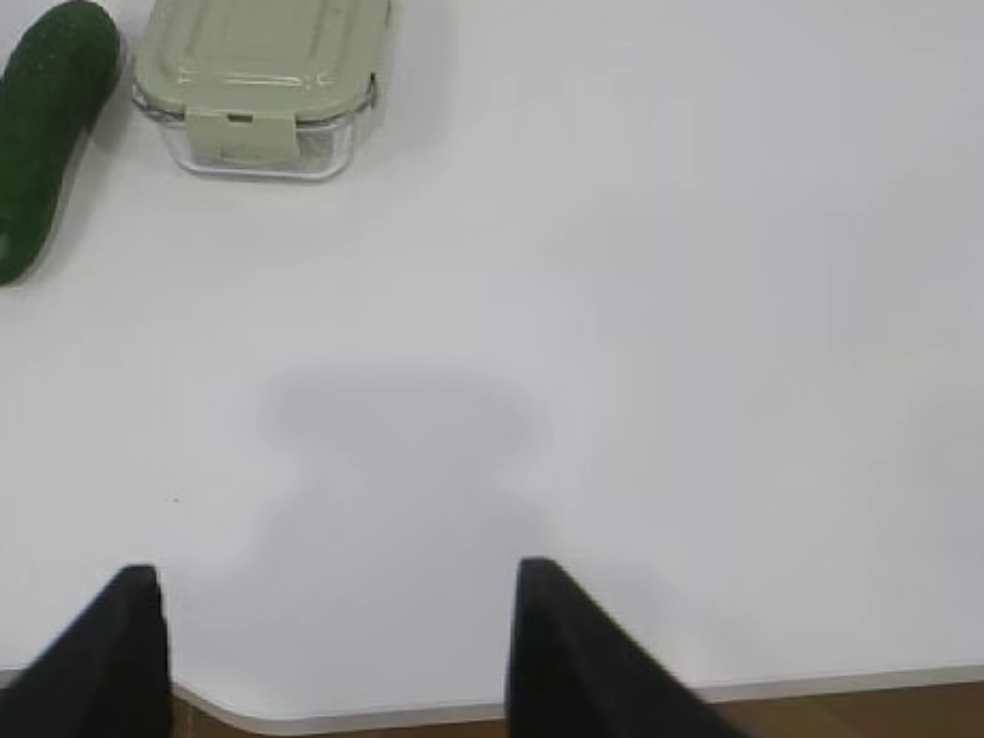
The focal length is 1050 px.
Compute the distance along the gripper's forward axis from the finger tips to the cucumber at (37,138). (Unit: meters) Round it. 0.37 m.
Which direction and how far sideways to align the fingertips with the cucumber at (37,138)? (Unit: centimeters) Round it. It comes to 12 cm to the left.
